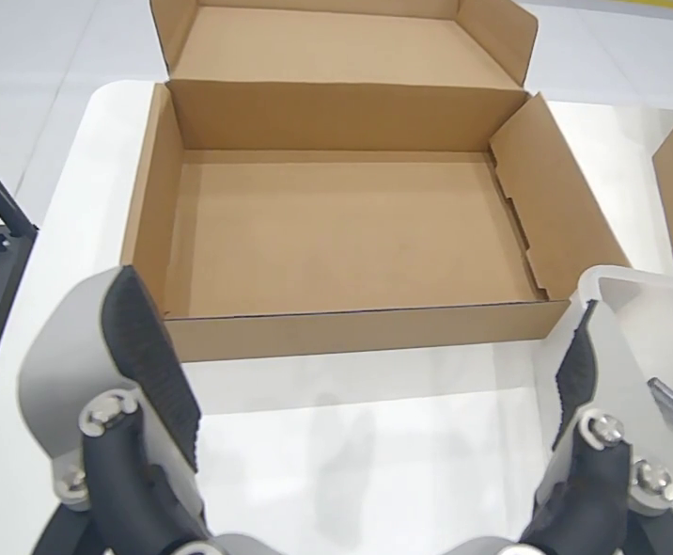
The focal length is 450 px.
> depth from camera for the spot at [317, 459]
~27.8 cm
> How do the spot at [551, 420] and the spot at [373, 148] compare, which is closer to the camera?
the spot at [551, 420]
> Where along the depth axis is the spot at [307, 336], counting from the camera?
~28.7 cm
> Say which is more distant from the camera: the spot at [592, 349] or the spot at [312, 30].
the spot at [312, 30]
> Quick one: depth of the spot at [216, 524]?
~25.3 cm
